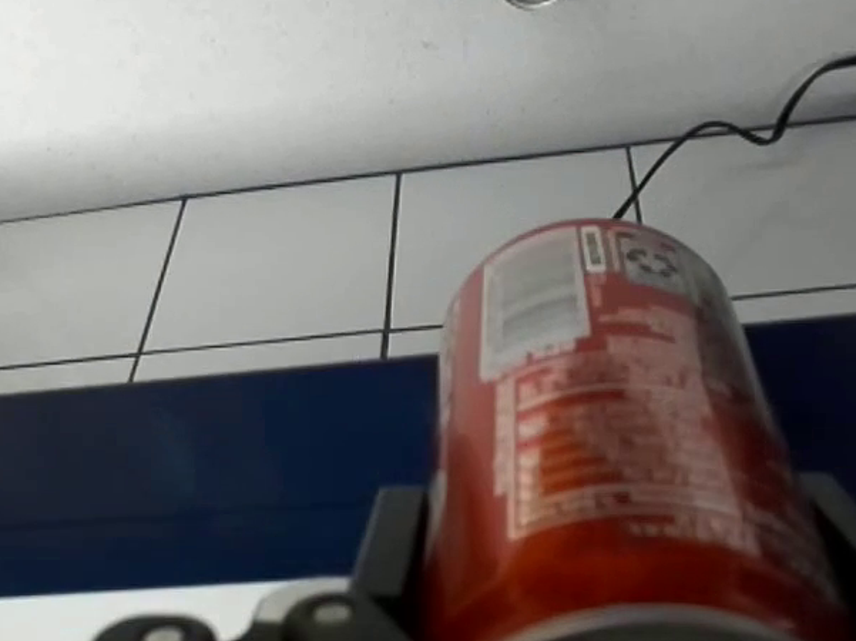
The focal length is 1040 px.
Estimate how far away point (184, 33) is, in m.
0.844
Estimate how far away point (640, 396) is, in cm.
14.4
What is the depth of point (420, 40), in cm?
84.1
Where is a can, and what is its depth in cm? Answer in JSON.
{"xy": [625, 557], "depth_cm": 12.4}
